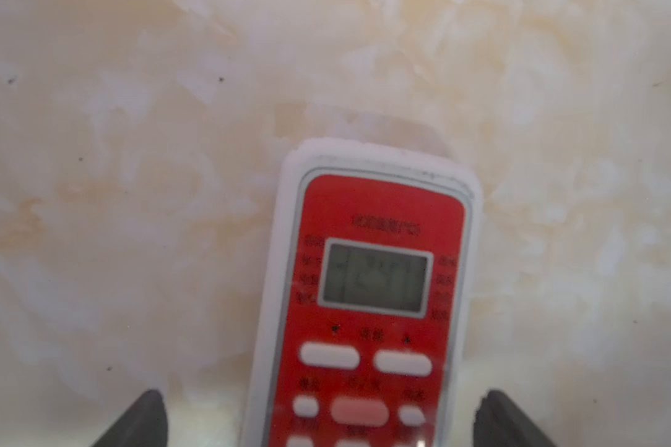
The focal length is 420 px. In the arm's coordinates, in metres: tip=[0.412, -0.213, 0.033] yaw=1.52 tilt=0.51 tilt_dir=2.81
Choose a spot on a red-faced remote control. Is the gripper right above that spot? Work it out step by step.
Red-faced remote control: pixel (359, 354)
Going straight down, the gripper lands at: (311, 402)
Offset right in the picture ≈ 0.011 m
Offset up in the picture ≈ 0.011 m
Picture right, in the arm's axes = (cos(yaw), sin(yaw)) = (cos(1.52), sin(1.52)) = (0.051, 0.999)
Picture up, in the arm's axes = (-sin(yaw), cos(yaw)) = (-0.999, 0.051)
Move = offset right · picture right + offset up · picture up = 0.011 · (0.051, 0.999) + 0.011 · (-0.999, 0.051) = (-0.010, 0.012) m
Goal = tip + move = (0.412, -0.213) + (-0.010, 0.012) = (0.402, -0.201) m
Length of the move = √((-0.010)² + 0.012²) = 0.016 m
Lined up (within 0.02 m)? 0.016 < 0.02, so yes
